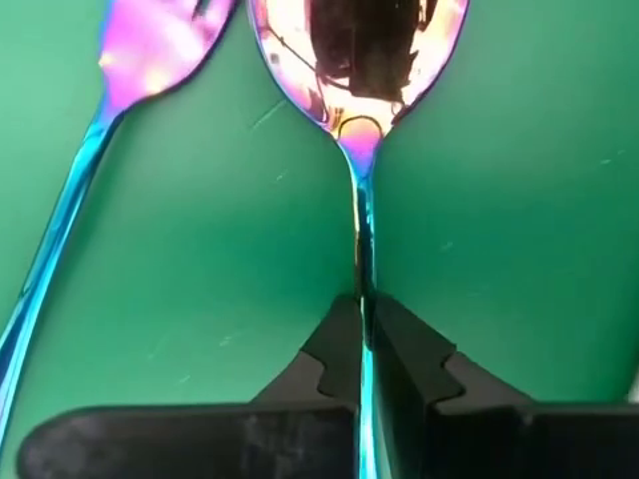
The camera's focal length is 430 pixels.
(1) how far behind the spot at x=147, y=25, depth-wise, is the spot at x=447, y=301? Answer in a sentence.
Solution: The front-to-back separation from the spot at x=147, y=25 back to the spot at x=447, y=301 is 2.1 cm.
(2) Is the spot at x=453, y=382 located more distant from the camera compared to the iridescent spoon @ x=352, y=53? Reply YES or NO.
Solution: NO
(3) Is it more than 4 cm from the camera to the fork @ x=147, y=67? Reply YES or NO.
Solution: YES
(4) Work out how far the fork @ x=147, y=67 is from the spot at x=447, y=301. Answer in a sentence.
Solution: The real-world distance between the fork @ x=147, y=67 and the spot at x=447, y=301 is approximately 9.7 cm.
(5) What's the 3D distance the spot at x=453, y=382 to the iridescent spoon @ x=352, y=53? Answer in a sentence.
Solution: The vector from the spot at x=453, y=382 to the iridescent spoon @ x=352, y=53 has a length of 7.1 cm.
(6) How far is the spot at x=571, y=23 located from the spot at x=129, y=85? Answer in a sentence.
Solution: A straight line from the spot at x=571, y=23 to the spot at x=129, y=85 would be 10.7 cm long.
